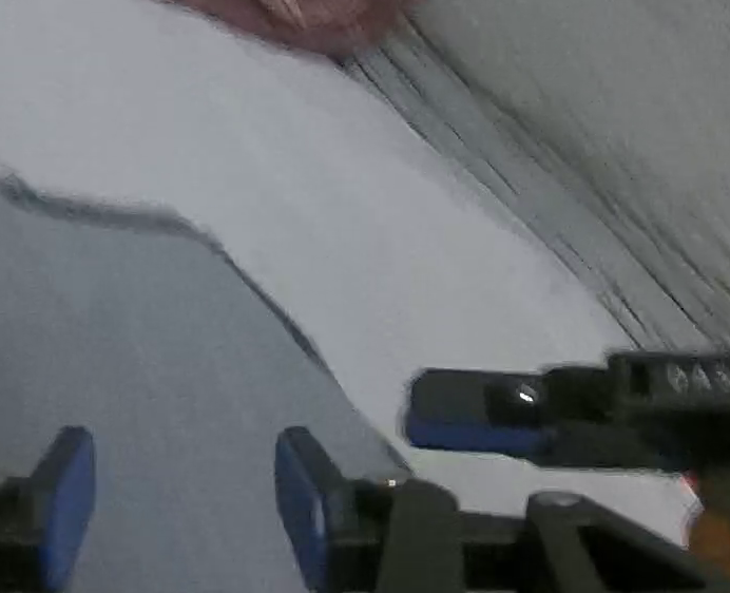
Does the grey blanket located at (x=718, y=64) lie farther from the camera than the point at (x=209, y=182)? Yes.
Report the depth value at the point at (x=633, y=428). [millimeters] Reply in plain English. The point at (x=633, y=428) appears at a camera distance of 228 millimeters.
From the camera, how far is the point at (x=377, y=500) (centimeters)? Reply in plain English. The z-distance from the camera to the point at (x=377, y=500) is 10.9 centimeters.
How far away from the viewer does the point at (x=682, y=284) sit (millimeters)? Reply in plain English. Seen from the camera, the point at (x=682, y=284) lies at a depth of 872 millimeters.
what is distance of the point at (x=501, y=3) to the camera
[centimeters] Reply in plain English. The range from the camera to the point at (x=501, y=3) is 105.9 centimeters.
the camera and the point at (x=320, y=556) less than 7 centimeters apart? No.
